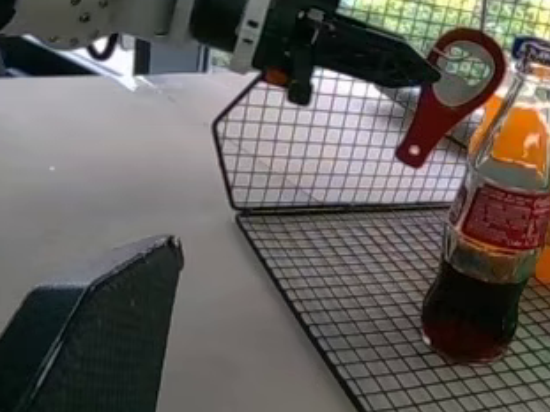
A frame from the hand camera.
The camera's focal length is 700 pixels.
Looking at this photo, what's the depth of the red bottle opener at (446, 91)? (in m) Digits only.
0.401
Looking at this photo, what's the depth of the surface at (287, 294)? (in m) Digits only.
0.413
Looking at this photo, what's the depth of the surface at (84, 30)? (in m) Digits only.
0.347
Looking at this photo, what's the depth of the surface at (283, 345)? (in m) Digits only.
0.372
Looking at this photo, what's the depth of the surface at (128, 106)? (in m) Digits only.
0.661
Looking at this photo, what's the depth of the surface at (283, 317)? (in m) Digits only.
0.396
